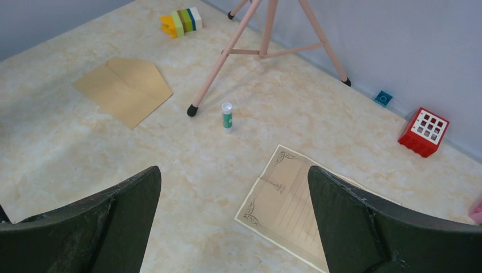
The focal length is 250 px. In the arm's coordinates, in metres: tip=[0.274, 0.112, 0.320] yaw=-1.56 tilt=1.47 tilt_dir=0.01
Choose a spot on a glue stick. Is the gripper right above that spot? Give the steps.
Glue stick: at (226, 107)
Where the gripper would land: (227, 255)
Gap right in the image ~ -0.010 m
Gap up in the image ~ 0.247 m
Image right, in the arm's axes = (cos(yaw), sin(yaw)) = (cos(-1.56), sin(-1.56)) = (0.011, -1.000)
Image up, in the arm's axes = (-sin(yaw), cos(yaw)) = (1.000, 0.011)
Move = gap right * image right + gap up * image up = -0.010 * (0.011, -1.000) + 0.247 * (1.000, 0.011) = (0.247, 0.013) m
Goal = tip + move = (0.274, 0.112) + (0.247, 0.013) = (0.521, 0.125) m
Length of the move = sqrt(0.247**2 + 0.013**2) = 0.247 m
Lined up (within 0.02 m)? 0.247 >= 0.02, so no
